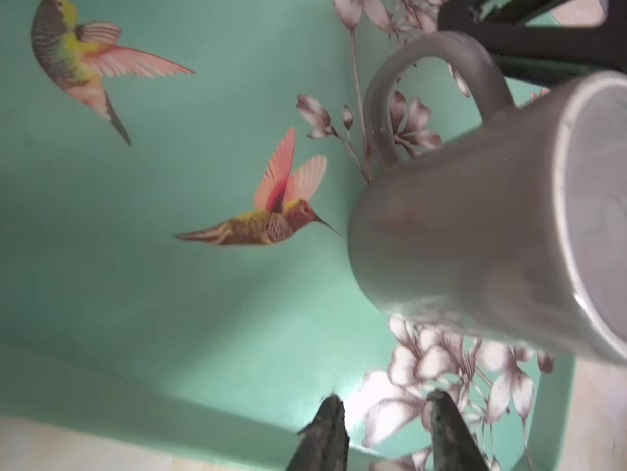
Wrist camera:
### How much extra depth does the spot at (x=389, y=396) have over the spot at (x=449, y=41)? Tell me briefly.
0.067 meters, approximately.

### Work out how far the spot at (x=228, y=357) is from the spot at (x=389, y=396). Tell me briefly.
~0.082 meters

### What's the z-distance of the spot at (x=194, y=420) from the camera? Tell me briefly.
Looks like 0.148 meters.

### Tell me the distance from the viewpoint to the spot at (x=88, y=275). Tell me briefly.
0.147 meters, roughly.

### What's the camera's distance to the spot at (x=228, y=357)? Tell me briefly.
0.157 meters or so.

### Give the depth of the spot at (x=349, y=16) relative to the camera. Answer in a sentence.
It's about 0.185 meters away.

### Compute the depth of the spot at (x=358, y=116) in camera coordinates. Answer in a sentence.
It's 0.182 meters away.

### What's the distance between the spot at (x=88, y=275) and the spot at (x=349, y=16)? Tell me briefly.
Just about 0.166 meters.

